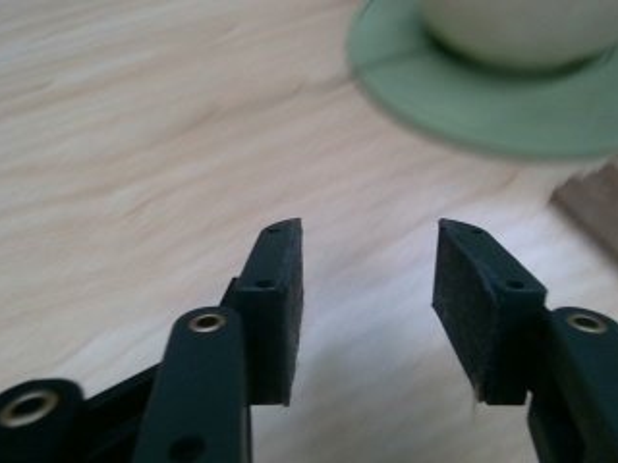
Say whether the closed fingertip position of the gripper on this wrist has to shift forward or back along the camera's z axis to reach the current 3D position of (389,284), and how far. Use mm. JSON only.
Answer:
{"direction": "forward", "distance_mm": 62}

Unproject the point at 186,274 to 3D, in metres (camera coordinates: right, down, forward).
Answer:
(-0.046, 0.016, 0.161)

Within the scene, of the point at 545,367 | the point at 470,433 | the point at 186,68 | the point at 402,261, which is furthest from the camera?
the point at 186,68

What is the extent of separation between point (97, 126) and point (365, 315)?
0.557 ft

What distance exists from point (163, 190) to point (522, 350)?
165 millimetres

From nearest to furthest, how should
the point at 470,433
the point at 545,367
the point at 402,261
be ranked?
the point at 545,367 → the point at 470,433 → the point at 402,261

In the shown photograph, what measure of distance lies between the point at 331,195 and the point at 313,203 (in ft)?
0.039

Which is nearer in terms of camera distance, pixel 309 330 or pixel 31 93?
pixel 309 330

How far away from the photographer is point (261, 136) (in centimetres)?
24.4

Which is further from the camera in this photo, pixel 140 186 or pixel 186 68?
pixel 186 68

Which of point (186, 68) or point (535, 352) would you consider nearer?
point (535, 352)

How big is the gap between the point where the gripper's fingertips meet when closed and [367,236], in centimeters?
8.2

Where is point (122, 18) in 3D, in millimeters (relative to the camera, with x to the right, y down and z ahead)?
(-144, -166, 330)

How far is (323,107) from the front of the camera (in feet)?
0.903

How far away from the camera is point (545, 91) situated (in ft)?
0.834

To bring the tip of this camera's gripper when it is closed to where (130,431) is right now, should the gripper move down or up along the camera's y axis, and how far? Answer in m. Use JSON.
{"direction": "down", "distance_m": 0.021}

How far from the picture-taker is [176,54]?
0.299m

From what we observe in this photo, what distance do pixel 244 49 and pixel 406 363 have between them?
26.8cm

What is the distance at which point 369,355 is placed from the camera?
0.487ft

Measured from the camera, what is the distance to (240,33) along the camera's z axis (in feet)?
1.111

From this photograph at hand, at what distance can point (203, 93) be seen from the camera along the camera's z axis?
0.267 metres

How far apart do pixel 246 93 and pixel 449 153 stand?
0.445 feet

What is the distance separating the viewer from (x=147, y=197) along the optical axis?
0.619ft

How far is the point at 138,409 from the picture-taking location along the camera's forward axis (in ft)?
0.213

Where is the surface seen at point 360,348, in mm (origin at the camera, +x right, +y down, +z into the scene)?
(19, 42, 150)

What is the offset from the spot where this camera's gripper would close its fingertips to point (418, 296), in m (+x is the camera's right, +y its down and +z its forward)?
(0.031, 0.019, 0.060)

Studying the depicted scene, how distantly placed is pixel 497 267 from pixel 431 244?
0.122 m
